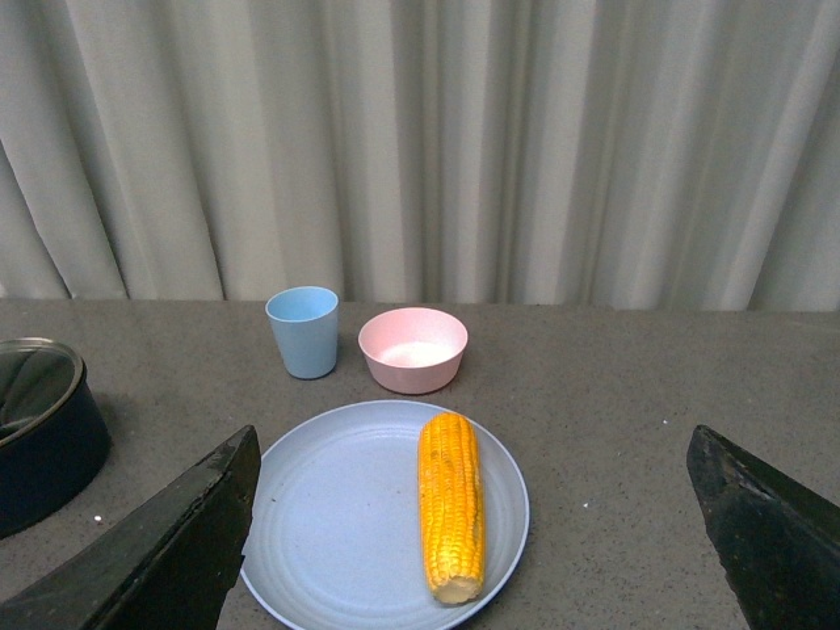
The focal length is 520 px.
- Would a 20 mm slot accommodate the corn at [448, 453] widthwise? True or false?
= False
